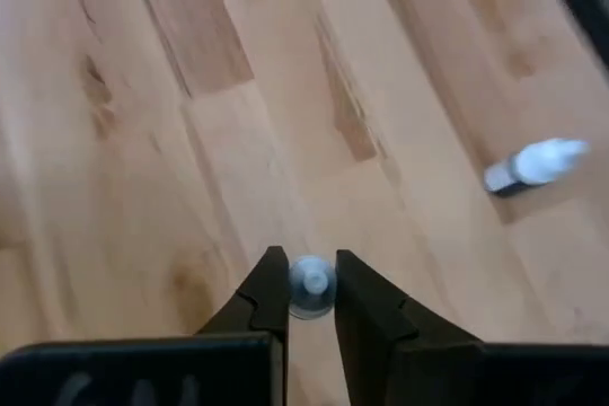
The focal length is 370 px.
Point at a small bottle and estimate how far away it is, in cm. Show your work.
Position in the image: (547, 159)
Edge pixels: (529, 144), (543, 184)
Span in the image = √((543 - 529)² + (184 - 144)²) = 42 px
True span ≈ 1.8 cm
Depth = focal length × true span / span in the image = 370 × 1.8 / 42 = 15.9 cm
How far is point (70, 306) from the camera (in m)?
0.170
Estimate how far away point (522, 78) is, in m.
0.198
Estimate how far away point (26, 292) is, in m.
0.171
